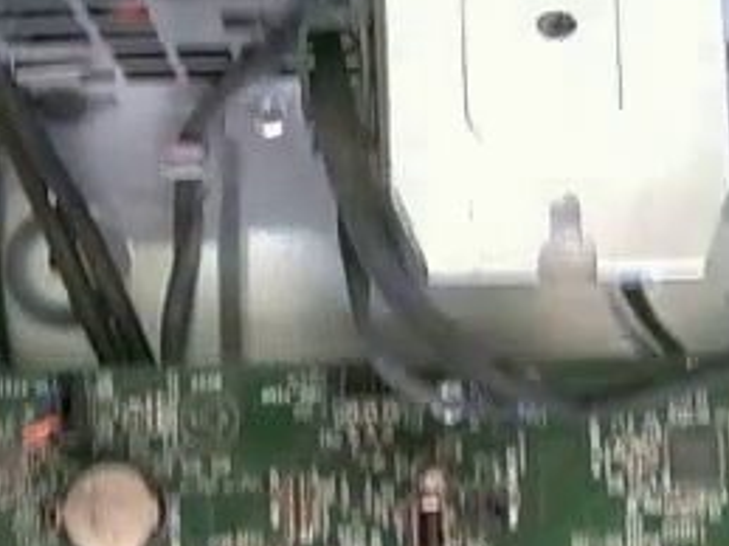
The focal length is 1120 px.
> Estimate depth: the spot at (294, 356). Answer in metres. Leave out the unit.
0.250
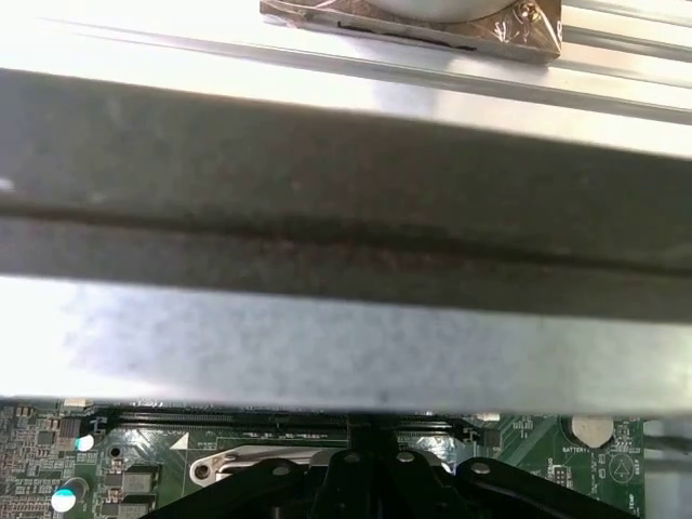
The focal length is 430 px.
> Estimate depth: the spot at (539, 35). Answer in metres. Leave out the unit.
0.223
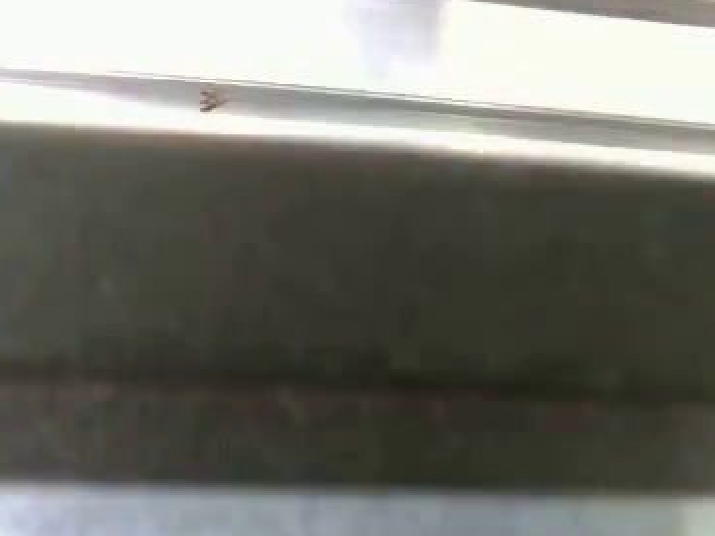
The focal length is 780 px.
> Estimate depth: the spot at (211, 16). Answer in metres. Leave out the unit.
0.203
